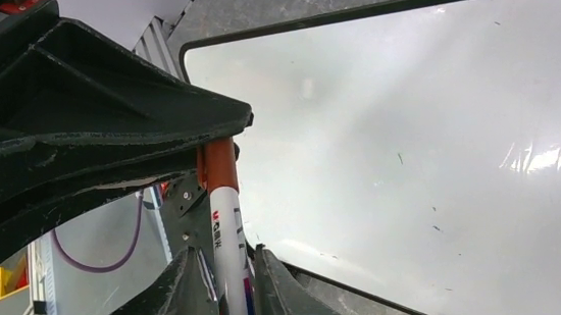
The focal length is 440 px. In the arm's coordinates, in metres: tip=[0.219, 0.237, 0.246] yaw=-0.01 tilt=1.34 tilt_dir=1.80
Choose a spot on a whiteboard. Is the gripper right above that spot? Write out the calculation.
Whiteboard: pixel (441, 143)
Going straight down, the gripper lands at: (453, 308)
Offset right in the image ~ 0.037 m, after correcting for the viewing angle (in raw pixels, the point is left of the landing spot)
Offset up in the image ~ 0.074 m
Image right, in the arm's axes = (cos(yaw), sin(yaw)) = (cos(-0.01), sin(-0.01)) = (1.000, -0.010)
Image up, in the arm's axes = (-sin(yaw), cos(yaw)) = (0.010, 1.000)
Move = offset right * image right + offset up * image up = 0.037 * (1.000, -0.010) + 0.074 * (0.010, 1.000) = (0.038, 0.074) m
Target = tip + move = (0.219, 0.237) + (0.038, 0.074) = (0.257, 0.311) m
Length of the move = sqrt(0.038**2 + 0.074**2) = 0.083 m
Lined up (within 0.02 m)? 0.083 >= 0.02, so no
